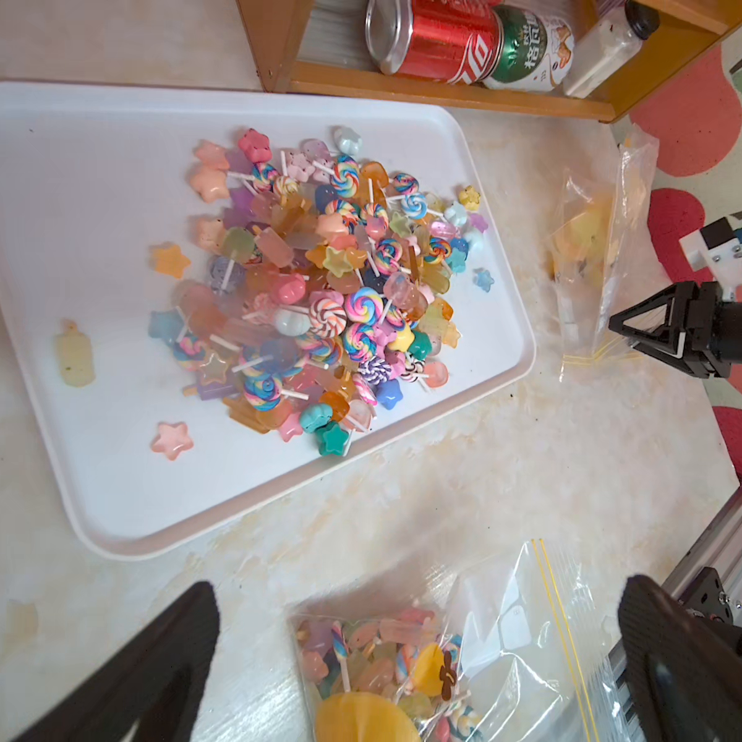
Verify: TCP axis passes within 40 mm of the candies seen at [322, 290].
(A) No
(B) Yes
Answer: A
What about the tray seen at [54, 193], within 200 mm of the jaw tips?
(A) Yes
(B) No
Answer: B
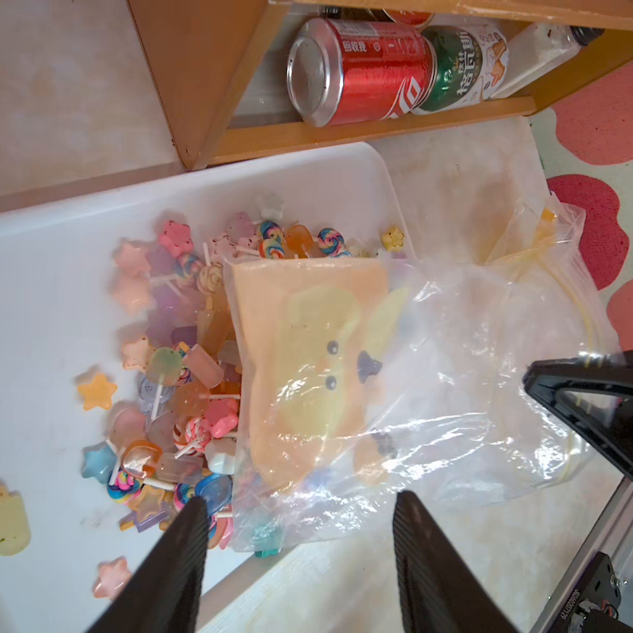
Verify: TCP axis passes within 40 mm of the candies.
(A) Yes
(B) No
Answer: B
